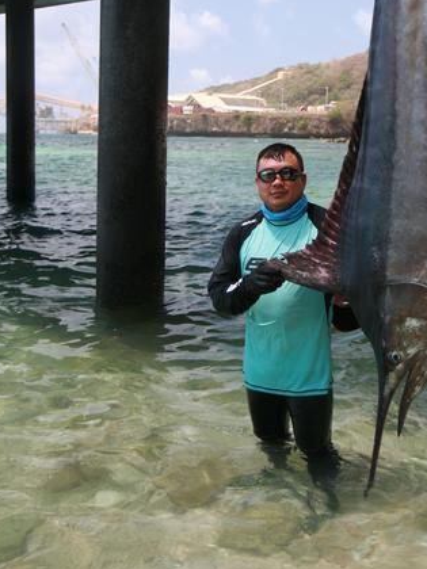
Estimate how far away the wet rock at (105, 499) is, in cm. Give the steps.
Edges: (92, 499), (122, 499)
Real size: about 16.7 cm
Size in the image = 122 - 92 = 30 px
Focal length: about 840 px
Distance = focal length * real size / size in the image = 840 * 16.7 / 30 = 467.6 cm
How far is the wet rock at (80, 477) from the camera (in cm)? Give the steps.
Edges: (45, 483), (107, 474)
Real size: about 37.5 cm
Size in the image = sqrt((107 - 45)^2 + (483 - 474)^2) = 63 px
Distance = focal length * real size / size in the image = 840 * 37.5 / 63 = 500.0 cm
